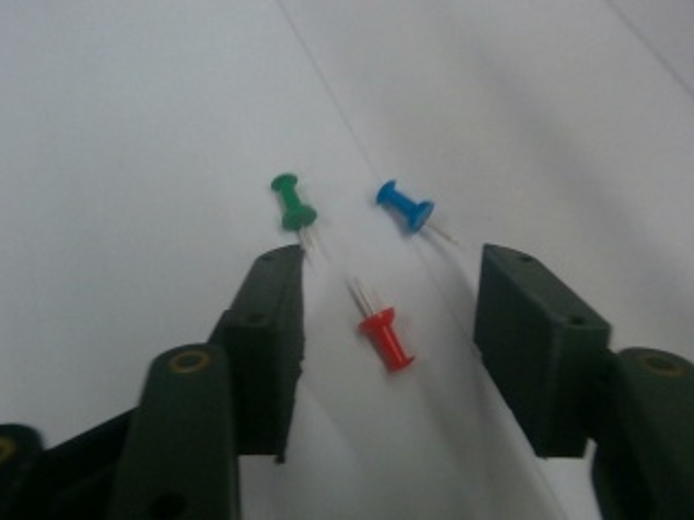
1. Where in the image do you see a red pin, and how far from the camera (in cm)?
(387,334), 10.9 cm
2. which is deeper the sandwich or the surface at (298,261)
not in frame
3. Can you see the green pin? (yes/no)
yes
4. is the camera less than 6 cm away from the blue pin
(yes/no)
no
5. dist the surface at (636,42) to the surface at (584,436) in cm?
12.6
